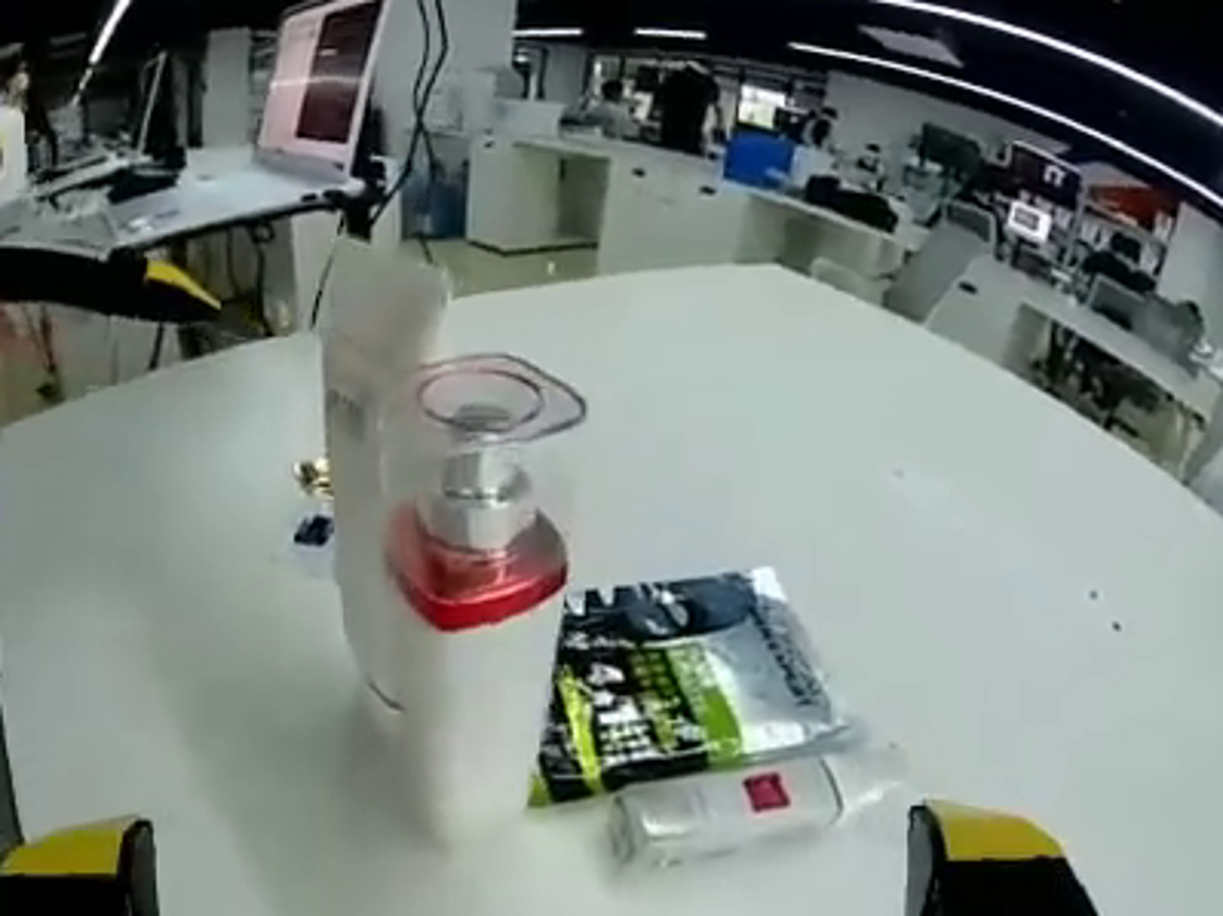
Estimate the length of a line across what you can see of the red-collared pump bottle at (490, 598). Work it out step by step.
Physical size ≈ 4.0 cm
Endpoints: (394, 588), (562, 606)
Size in pixels = √((562 − 394)² + (606 − 588)²) = 169 px
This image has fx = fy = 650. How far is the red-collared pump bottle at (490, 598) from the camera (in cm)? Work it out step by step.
Distance = focal length × physical size ÷ size in pixels = 650 × 4.0 ÷ 169 = 15.4 cm
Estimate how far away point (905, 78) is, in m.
3.54
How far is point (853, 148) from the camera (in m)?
4.16
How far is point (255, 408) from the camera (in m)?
0.46
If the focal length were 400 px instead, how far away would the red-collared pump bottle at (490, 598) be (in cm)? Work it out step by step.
Distance = focal length × physical size ÷ size in pixels = 400 × 4.0 ÷ 169 = 9.5 cm
